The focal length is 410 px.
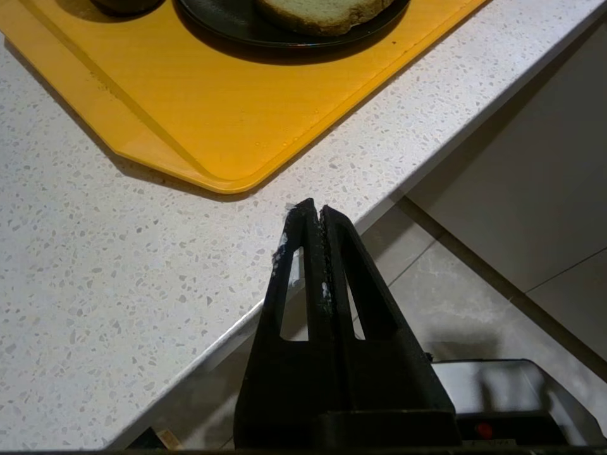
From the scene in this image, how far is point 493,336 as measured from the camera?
1.072 m

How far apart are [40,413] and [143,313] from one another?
0.070 meters

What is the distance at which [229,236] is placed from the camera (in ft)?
0.814

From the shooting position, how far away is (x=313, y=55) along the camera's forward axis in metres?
0.312

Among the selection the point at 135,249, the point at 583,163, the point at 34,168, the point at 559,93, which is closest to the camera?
the point at 135,249

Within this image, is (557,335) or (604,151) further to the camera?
(557,335)

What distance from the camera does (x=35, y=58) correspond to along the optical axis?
26.6cm

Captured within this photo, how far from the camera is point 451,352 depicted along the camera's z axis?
104.9 centimetres

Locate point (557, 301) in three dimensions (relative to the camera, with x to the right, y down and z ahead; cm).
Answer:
(56.6, 16.5, 94.4)

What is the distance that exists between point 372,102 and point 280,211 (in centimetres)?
10.9

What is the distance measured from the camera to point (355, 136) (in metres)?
0.284

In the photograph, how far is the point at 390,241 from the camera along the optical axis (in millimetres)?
1179

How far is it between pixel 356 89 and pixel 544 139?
0.552 meters

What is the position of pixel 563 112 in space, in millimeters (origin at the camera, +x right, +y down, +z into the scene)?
(399, -177, 654)

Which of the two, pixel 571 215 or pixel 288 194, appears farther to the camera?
pixel 571 215

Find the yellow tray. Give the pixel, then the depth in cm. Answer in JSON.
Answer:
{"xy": [229, 120], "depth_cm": 28.3}

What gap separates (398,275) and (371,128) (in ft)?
2.937

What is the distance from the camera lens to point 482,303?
1108 mm
